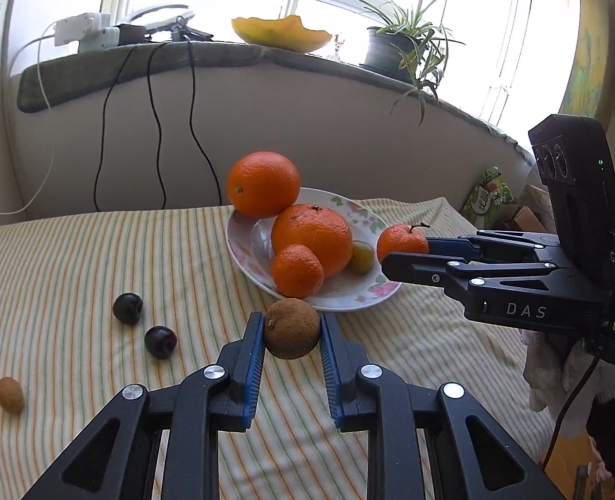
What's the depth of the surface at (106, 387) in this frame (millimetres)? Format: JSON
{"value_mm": 130}
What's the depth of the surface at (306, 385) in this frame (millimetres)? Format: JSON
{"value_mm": 176}
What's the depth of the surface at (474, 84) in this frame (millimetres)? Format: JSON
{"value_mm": 1359}
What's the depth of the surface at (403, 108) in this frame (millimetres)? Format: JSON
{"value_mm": 489}
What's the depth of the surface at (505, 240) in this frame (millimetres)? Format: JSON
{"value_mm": 155}
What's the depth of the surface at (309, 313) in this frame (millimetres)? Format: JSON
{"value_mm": 110}
